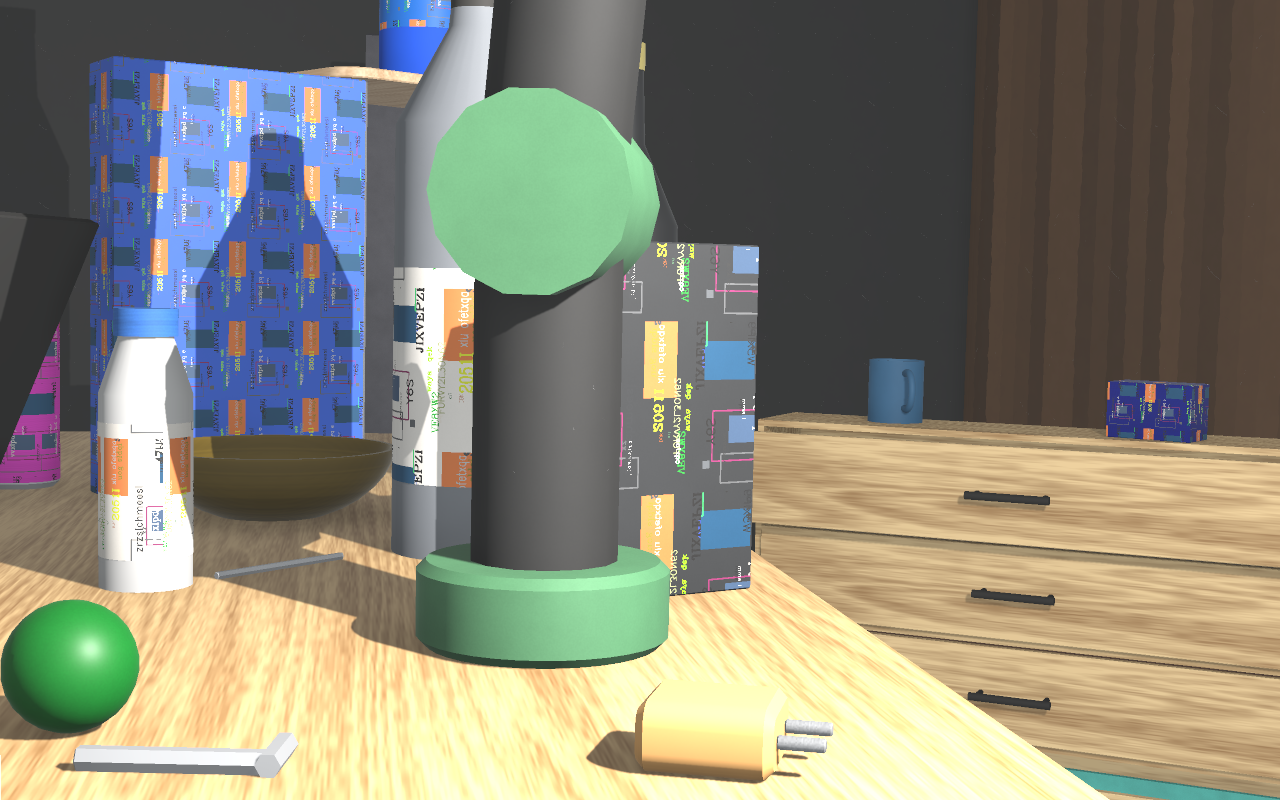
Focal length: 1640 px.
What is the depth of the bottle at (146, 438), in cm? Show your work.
Actual size ≈ 13.3 cm
Edges: (146, 308), (146, 592)
Size in the image = 592 - 308 = 284 px
Depth = focal length * actual size / size in the image = 1640 * 13.3 / 284 = 76.8 cm
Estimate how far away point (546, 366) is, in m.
0.643
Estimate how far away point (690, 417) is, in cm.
78.4
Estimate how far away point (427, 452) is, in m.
0.868
